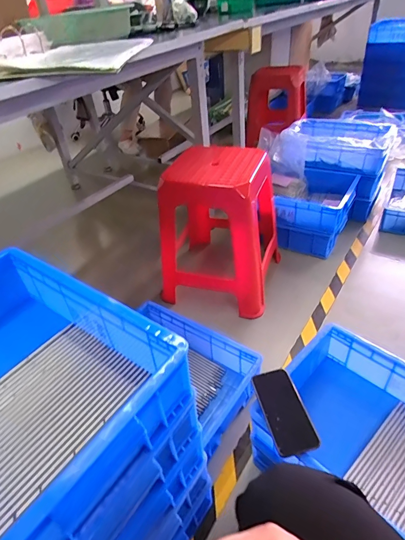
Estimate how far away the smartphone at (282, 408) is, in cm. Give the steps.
Edges: (269, 371), (301, 455)
True size across the view: about 16.8 cm
Size in pixels = sqrt((301 - 269)^2 + (455 - 371)^2) = 90 px
Focal length: about 350 px
Depth = focal length * true size / size in pixels = 350 * 16.8 / 90 = 65.3 cm
